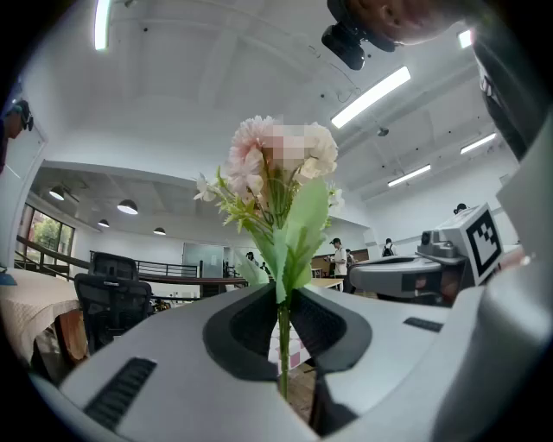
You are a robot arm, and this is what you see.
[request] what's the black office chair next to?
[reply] It's next to a table with a pale cloth over it.
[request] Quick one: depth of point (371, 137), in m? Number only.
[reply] 2.37
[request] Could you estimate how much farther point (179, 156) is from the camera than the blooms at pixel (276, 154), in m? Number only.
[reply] 1.06
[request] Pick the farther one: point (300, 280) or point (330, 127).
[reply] point (330, 127)
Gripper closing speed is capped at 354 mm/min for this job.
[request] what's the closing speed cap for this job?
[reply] The closing speed is capped at 354 mm/min.
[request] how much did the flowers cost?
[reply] Can't tell from a photo.
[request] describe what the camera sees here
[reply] A gripper holds a bunch of pink and white flowers with green leaves in a bright white room with chairs, tables and a few people in the background.
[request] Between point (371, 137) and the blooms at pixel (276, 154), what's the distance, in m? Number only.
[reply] 3.66
